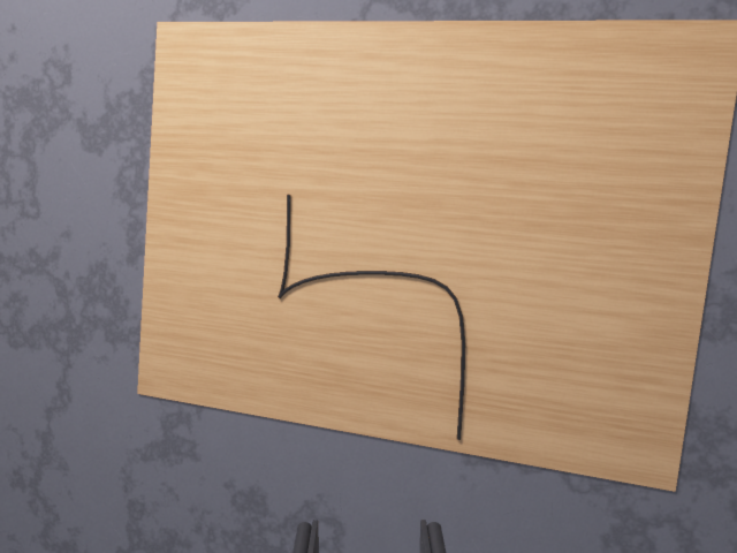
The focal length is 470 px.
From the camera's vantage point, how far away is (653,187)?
0.331 m

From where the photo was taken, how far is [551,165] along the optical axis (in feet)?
1.131

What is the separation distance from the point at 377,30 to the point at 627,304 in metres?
0.279

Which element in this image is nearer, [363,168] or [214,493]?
[363,168]

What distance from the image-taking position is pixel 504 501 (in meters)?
0.369

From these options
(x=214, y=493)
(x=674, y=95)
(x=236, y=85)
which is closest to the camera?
(x=674, y=95)

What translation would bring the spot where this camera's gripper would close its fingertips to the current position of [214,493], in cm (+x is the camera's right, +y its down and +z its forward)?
(-13.9, 11.1, 27.2)

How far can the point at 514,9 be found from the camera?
34.6cm

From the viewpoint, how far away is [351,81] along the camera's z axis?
372mm

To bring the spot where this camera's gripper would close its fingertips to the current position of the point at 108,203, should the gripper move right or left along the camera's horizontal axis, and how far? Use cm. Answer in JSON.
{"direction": "left", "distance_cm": 23.7}

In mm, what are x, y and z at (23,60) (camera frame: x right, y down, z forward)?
(-322, -202, 438)

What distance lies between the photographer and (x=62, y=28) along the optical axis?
1.402 feet

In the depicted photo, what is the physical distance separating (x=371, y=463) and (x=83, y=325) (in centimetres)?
29.7

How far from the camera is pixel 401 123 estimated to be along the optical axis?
1.200ft

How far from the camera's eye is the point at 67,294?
44.4cm

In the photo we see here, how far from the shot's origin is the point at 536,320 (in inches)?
13.92

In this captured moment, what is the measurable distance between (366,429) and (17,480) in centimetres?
36.9

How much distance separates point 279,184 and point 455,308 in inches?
6.92

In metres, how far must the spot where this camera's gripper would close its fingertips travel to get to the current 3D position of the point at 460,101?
0.305

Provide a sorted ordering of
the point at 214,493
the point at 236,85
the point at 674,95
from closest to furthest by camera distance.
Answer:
the point at 674,95, the point at 236,85, the point at 214,493

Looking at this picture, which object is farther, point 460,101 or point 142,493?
point 142,493

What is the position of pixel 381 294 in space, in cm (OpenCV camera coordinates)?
(1.1, 1.4, 37.7)

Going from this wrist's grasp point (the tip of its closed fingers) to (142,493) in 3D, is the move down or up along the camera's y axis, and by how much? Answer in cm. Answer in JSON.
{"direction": "down", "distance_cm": 11.9}

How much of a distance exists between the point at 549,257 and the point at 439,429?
0.159 metres

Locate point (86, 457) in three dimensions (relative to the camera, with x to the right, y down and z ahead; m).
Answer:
(-0.271, 0.174, 0.451)

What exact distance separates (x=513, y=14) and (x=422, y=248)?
184 mm
